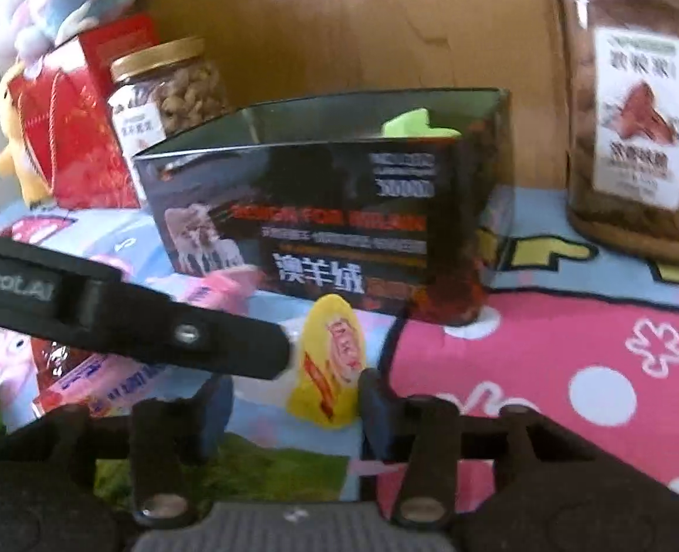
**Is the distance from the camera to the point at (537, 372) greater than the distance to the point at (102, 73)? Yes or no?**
No

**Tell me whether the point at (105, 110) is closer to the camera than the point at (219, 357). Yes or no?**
No

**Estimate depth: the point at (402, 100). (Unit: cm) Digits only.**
26.2

